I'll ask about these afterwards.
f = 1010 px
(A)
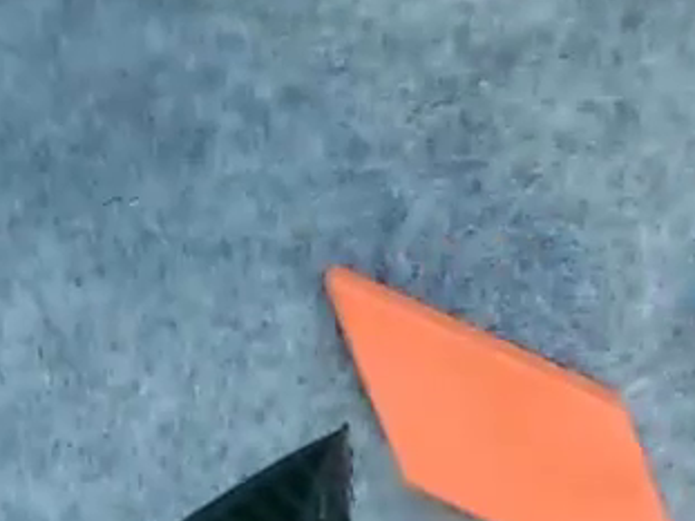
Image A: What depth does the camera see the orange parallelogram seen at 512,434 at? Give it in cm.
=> 14.6 cm
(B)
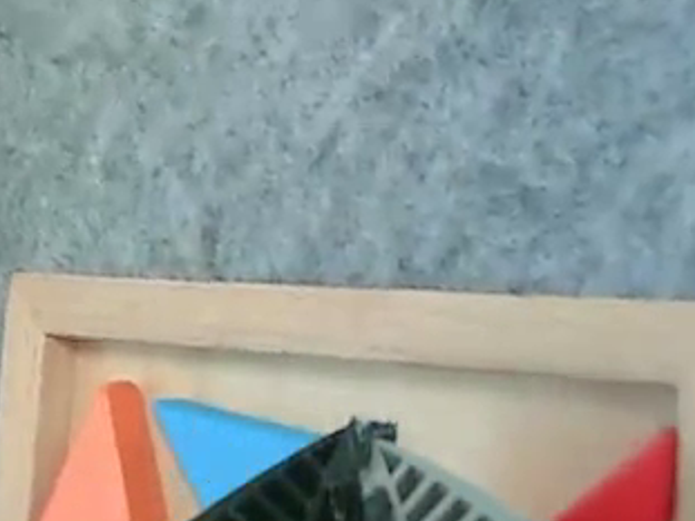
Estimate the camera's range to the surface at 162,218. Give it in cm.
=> 16.6 cm
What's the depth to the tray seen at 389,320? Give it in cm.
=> 13.6 cm
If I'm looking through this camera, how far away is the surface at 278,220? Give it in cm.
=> 15.4 cm
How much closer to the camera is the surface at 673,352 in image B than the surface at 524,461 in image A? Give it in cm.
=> 2.9 cm
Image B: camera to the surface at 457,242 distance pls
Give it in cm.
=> 13.7 cm
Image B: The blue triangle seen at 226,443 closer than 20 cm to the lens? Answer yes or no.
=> Yes
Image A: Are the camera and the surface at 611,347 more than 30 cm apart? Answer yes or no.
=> No
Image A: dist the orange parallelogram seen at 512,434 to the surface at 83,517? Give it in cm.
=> 7.5 cm
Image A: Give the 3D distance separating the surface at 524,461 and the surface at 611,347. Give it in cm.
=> 2.2 cm
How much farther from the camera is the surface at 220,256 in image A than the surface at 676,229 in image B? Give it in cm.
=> 3.5 cm
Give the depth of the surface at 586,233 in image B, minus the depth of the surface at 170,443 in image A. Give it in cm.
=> -3.8 cm
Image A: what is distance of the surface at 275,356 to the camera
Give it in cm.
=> 15.9 cm
